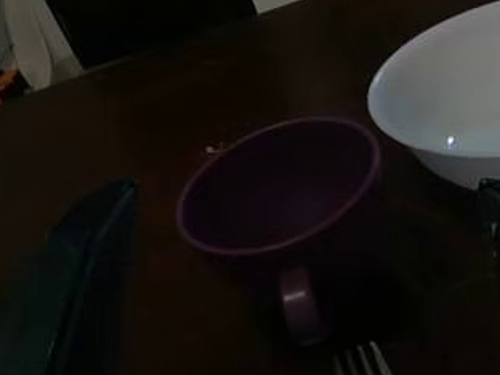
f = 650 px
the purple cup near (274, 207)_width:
8.7 centimetres
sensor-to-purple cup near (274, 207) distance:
33.8 centimetres
